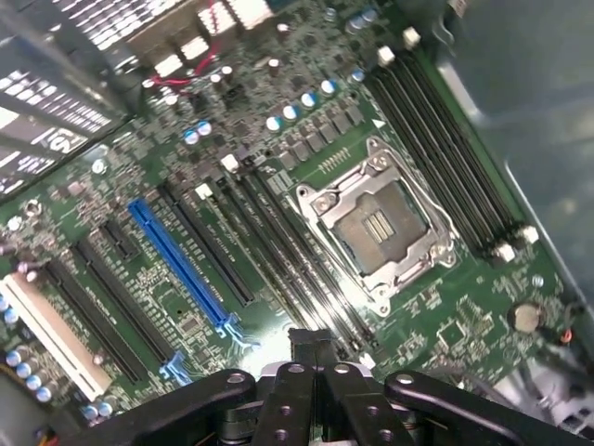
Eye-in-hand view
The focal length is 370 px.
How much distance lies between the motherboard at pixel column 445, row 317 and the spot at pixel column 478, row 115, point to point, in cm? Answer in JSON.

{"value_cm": 13.8}

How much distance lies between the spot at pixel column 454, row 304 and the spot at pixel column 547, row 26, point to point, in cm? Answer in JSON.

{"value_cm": 16.9}

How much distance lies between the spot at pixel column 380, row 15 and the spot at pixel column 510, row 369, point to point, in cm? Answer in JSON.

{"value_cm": 26.0}

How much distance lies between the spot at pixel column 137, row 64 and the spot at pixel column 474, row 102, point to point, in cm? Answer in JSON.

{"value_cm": 20.8}

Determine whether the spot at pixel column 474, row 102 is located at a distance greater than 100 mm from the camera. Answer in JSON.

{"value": true}

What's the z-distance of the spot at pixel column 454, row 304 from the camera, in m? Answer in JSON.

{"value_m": 0.251}

